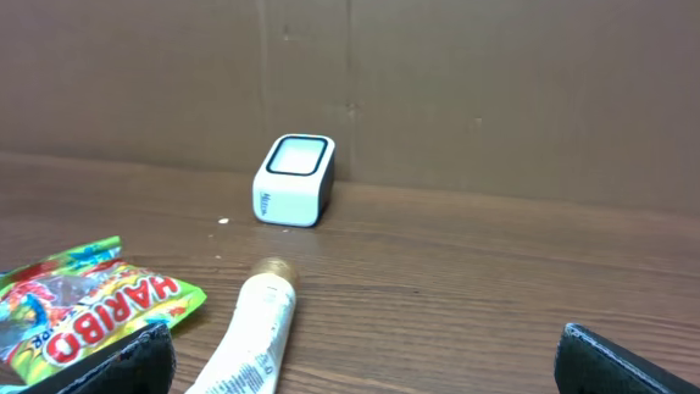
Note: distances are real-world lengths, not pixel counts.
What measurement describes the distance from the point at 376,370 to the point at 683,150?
525mm

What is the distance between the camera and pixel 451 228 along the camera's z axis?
515 mm

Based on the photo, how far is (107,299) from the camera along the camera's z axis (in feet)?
1.065

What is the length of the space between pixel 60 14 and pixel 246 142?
0.371 metres

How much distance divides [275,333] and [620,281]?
36.1 centimetres

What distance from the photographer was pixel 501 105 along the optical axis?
21.98 inches

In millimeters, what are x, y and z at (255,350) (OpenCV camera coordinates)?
(-66, 108, 277)

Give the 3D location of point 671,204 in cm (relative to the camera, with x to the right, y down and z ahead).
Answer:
(46.6, 1.1, 55.4)

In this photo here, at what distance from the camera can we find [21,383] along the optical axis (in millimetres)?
304

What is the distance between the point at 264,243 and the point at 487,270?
0.263 metres

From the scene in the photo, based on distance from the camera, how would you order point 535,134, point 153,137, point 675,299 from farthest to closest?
1. point 153,137
2. point 535,134
3. point 675,299

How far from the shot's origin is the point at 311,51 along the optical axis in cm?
59.3

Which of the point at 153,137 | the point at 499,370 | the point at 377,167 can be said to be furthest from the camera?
the point at 153,137

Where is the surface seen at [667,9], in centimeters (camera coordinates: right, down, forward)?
(38.9, -23.0, 46.9)

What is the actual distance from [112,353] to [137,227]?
50.6cm

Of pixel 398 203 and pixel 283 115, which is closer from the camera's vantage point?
pixel 398 203

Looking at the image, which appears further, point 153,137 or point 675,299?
point 153,137

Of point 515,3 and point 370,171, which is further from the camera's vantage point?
point 370,171

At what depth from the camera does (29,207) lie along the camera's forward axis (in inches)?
22.87

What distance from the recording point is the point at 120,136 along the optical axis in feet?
2.411

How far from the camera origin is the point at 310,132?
2.112ft

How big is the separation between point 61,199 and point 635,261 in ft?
2.576

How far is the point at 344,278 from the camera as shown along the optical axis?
0.421 metres
